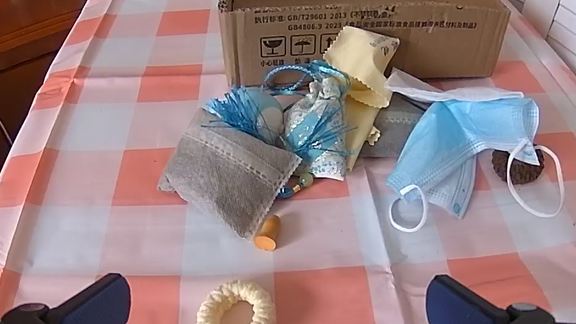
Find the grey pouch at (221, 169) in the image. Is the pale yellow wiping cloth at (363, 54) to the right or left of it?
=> right
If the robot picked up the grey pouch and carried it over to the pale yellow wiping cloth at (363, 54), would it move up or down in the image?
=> up
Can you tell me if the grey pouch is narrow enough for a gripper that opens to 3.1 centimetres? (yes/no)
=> no
